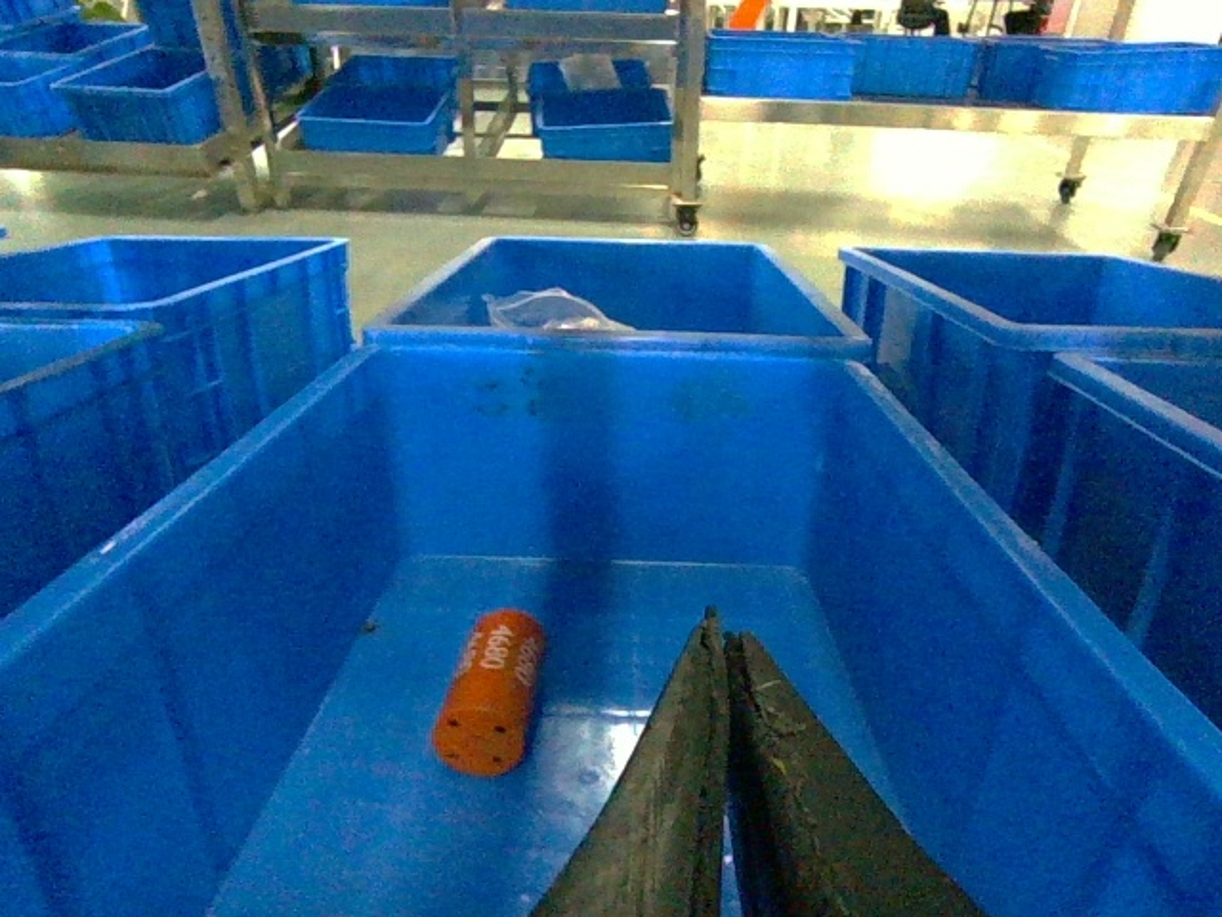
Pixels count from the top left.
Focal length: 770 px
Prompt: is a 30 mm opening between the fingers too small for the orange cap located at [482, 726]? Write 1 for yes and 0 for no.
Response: 1

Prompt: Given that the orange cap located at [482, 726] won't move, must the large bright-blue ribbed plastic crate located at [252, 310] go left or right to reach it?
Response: right

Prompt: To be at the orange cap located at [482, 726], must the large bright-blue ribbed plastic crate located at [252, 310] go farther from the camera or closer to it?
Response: closer

